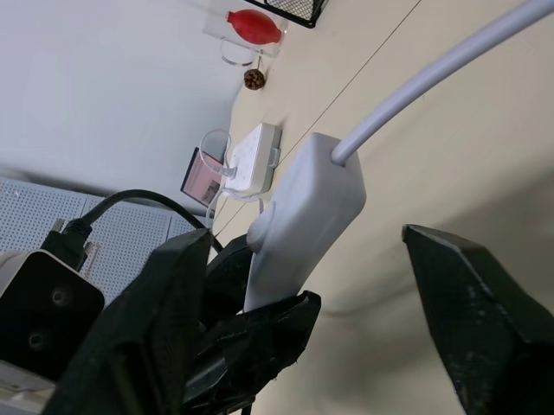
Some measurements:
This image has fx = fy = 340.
1. How far away does pixel column 274, row 201 sit from the point where this was shot? (in centimeters) Reply in plain English.
It's about 10.4 cm away.
2. Give me the range from the camera to pixel column 261, row 162. (in centimeters) Reply in plain English.
I'd estimate 42.9 cm.
3. Please tell me whether pixel column 13, row 185 or pixel column 468, row 395 is farther from the camera. Reply in plain English.
I'd go with pixel column 13, row 185.
4. Please tell me the depth of pixel column 355, row 194 as seen from the camera. (in centimeters) Reply in plain English.
Somewhere near 8.7 cm.
